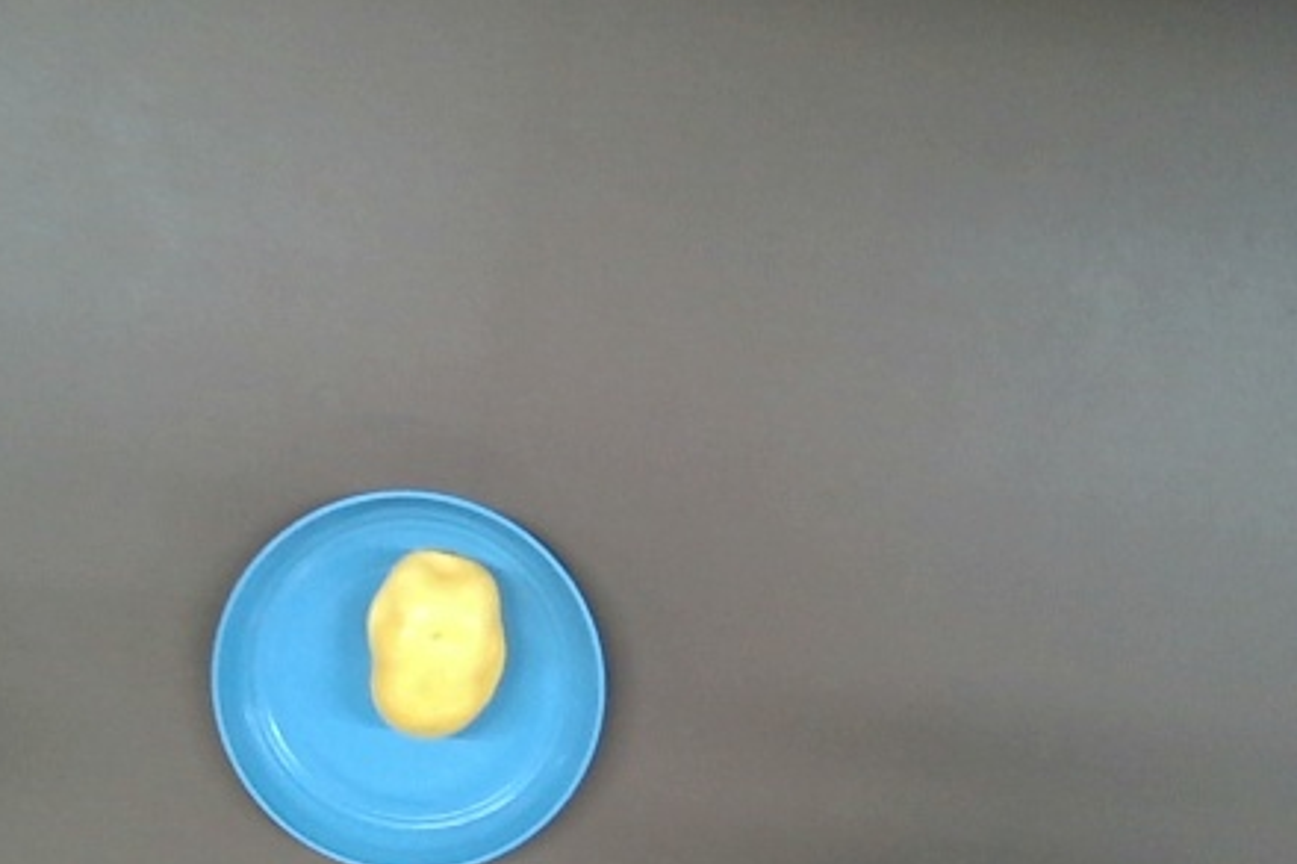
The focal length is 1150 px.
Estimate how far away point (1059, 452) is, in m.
0.568
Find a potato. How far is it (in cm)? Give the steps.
Pixel: (437, 647)
Opposite edges: (436, 549), (436, 735)
Size in the image = 735 − 549 = 186 px
Physical size ≈ 9.0 cm
Distance = focal length × physical size ÷ size in the image = 1150 × 9.0 ÷ 186 = 55.6 cm
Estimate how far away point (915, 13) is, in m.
0.536
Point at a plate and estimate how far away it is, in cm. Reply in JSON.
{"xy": [299, 735], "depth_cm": 59.8}
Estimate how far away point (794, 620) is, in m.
0.587
